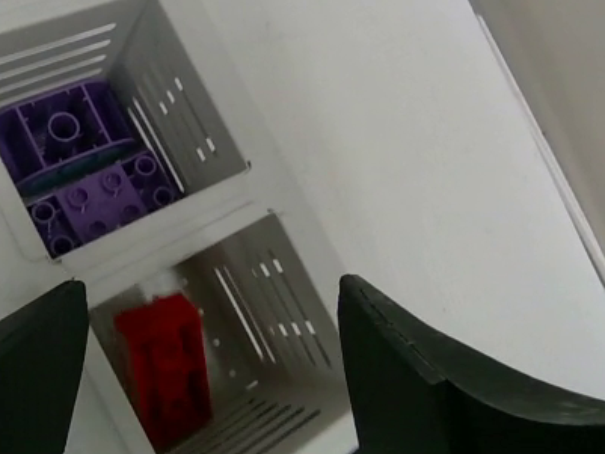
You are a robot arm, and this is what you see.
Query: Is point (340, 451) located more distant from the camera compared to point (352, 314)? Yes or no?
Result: yes
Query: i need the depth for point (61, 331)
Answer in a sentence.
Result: Point (61, 331) lies at roughly 12.1 cm from the camera.
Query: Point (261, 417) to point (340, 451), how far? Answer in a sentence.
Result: A string stretched from point (261, 417) to point (340, 451) would measure 5.4 cm.
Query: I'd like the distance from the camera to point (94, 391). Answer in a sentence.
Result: Looking through the camera, point (94, 391) is about 17.3 cm away.
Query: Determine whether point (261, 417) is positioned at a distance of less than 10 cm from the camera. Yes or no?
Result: no
